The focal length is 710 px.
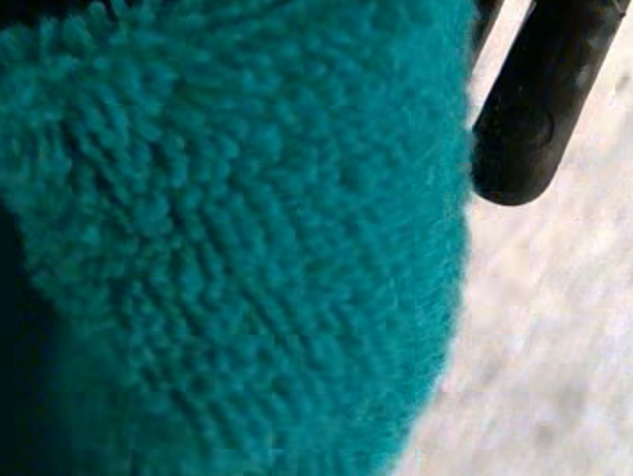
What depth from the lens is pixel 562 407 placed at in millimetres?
490

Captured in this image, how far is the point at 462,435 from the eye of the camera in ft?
1.604

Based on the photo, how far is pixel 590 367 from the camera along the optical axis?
0.492 metres

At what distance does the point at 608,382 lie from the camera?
49.1 cm

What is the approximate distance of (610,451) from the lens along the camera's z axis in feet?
1.595

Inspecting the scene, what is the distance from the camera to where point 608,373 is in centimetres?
49.1

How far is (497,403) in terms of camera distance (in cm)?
49.1

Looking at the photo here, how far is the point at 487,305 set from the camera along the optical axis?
497mm
